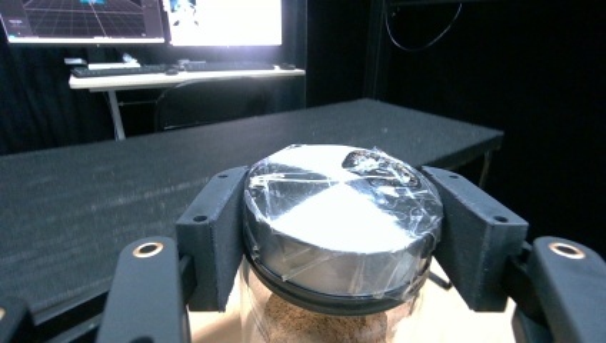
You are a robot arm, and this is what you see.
<question>Which is farther out, the foil-lidded jar at <342, 215> or pixel <272, 33>?</question>
<answer>That's pixel <272, 33>.</answer>
<question>hey which is further back, pixel <498, 239> or pixel <349, 77></question>
<answer>The more distant is pixel <349, 77>.</answer>
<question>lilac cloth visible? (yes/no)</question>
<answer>no</answer>
<question>Pick the farther one: pixel <265, 53> or pixel <303, 219>.</question>
<answer>Pixel <265, 53> lies farther out.</answer>
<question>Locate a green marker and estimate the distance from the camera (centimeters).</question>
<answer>This photo doesn't show any green marker.</answer>
